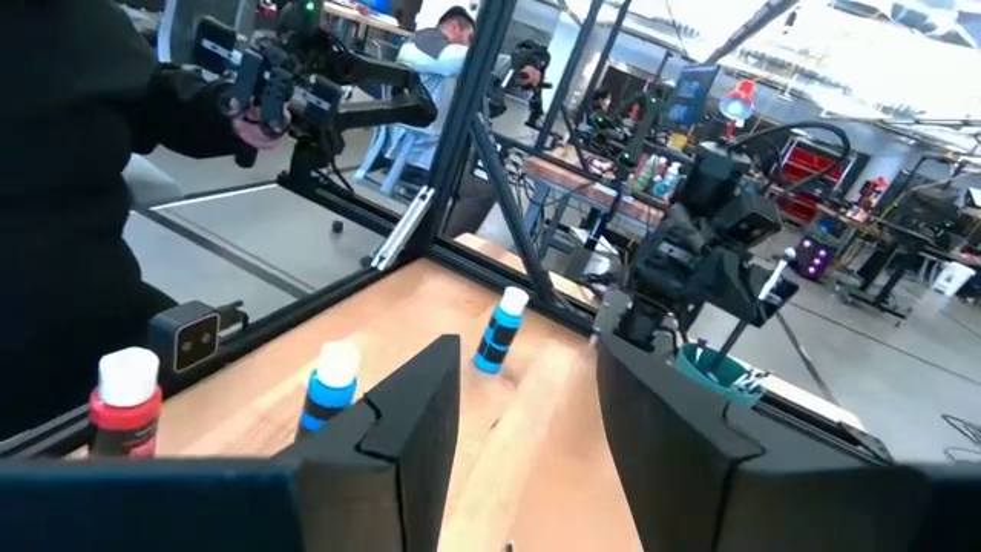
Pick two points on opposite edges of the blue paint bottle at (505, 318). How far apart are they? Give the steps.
Physical size ≈ 10.5 cm
Edges: (483, 371), (519, 288)
Size in the image = √((519 - 483)² + (371 - 288)²) = 90 px
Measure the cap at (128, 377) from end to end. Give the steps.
Physical size ≈ 3.3 cm
Edges: (128, 348), (128, 407)
Size in the image = 407 - 348 = 59 px
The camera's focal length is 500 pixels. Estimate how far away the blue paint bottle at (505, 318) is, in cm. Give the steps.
Distance from the camera = focal length · physical size / size in the image = 500 · 10.5 / 90 = 58.3 cm
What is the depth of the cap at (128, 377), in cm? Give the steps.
Distance from the camera = focal length · physical size / size in the image = 500 · 3.3 / 59 = 28.0 cm
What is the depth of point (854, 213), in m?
5.060
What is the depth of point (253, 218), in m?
2.573
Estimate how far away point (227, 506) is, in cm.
3.5
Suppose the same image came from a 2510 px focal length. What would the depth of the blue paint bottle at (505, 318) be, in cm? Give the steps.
Distance from the camera = focal length · physical size / size in the image = 2510 · 10.5 / 90 = 292.8 cm
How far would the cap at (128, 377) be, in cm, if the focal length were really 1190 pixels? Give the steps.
Distance from the camera = focal length · physical size / size in the image = 1190 · 3.3 / 59 = 66.6 cm
